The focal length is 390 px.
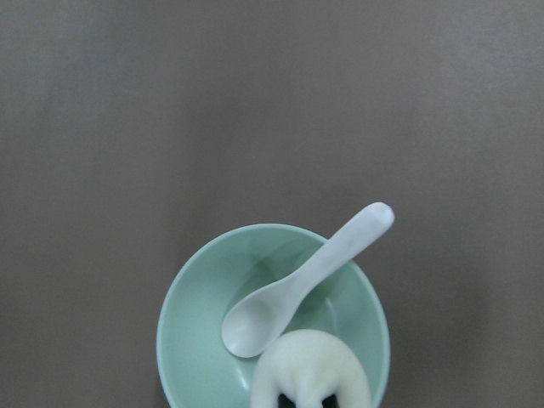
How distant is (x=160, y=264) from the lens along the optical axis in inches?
12.00

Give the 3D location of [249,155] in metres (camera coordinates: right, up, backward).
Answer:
(-0.019, 0.037, -0.312)

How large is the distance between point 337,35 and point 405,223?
6.48 inches

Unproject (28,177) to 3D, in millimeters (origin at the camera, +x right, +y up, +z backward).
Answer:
(-220, 23, -352)

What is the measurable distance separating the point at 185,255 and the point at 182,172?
0.225 ft

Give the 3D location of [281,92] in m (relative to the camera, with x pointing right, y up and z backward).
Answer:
(0.007, 0.090, -0.320)

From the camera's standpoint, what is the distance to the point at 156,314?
0.969 ft

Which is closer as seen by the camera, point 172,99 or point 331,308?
point 331,308

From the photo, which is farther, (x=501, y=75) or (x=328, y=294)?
(x=501, y=75)

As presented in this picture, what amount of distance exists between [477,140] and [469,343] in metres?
0.138

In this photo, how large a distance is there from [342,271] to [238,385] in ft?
0.328

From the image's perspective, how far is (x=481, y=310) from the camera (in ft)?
0.823

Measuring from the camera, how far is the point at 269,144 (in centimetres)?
31.1

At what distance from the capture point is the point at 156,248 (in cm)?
30.9

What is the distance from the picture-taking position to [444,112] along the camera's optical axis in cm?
28.8

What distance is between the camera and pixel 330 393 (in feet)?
0.540

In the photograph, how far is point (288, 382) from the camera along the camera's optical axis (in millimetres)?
165

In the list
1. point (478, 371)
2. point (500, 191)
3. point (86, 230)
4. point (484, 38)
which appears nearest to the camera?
point (478, 371)

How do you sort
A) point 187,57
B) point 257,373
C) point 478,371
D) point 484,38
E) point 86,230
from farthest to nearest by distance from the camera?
point 187,57, point 86,230, point 484,38, point 478,371, point 257,373

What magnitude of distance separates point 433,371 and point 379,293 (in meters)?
0.057

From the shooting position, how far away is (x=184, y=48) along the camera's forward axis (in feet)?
1.153

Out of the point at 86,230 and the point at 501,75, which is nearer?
the point at 501,75

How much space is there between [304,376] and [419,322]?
12.6 cm
